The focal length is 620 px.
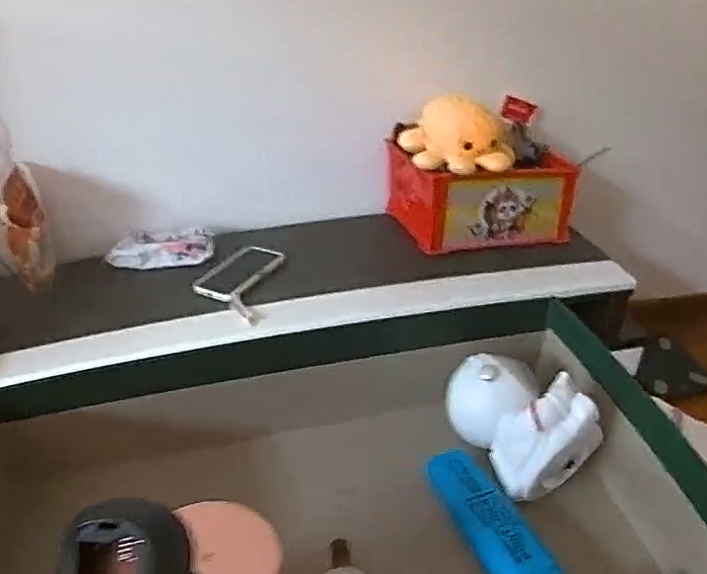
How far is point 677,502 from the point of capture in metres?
0.216

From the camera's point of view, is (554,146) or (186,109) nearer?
(186,109)

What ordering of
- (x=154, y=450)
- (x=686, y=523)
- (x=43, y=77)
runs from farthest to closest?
1. (x=43, y=77)
2. (x=154, y=450)
3. (x=686, y=523)

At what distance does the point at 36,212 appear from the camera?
38.88 inches

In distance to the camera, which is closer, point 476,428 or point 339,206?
point 476,428

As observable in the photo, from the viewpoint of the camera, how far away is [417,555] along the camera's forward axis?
0.748 feet

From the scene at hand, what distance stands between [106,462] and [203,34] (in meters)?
0.931

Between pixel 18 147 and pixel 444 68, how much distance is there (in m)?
0.807

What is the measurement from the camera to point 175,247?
3.601ft

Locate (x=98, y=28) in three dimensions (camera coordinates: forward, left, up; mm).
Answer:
(940, 406, 462)

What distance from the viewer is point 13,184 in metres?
0.948

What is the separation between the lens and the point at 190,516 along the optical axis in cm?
17.8

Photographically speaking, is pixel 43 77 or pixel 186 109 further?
pixel 186 109

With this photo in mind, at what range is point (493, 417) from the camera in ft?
0.834

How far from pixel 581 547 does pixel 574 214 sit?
4.373 feet

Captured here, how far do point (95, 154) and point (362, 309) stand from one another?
550 millimetres

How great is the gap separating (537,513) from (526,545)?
0.107 ft

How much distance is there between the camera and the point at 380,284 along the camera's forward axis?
1028mm

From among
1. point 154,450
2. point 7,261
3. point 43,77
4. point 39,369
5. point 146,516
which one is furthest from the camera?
point 7,261

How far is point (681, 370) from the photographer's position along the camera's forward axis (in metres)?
1.510

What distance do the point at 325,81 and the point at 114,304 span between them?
55.6 cm

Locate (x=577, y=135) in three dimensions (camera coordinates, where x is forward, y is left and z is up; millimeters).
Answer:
(1350, -517, 364)

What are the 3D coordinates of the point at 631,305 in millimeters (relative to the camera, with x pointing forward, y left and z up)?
(1673, -802, -18)
